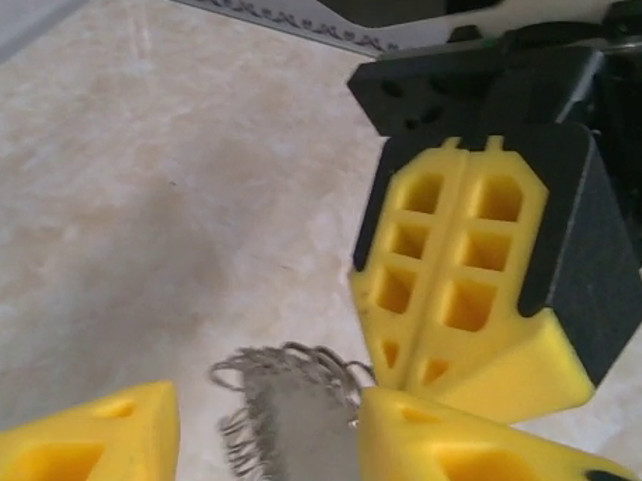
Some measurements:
the surface at (233, 13) depth:
27.5 inches
farther from lens, the surface at (556, 198) or the surface at (189, 409):
the surface at (189, 409)
the surface at (556, 198) / the surface at (435, 313) distance:
1.3 inches
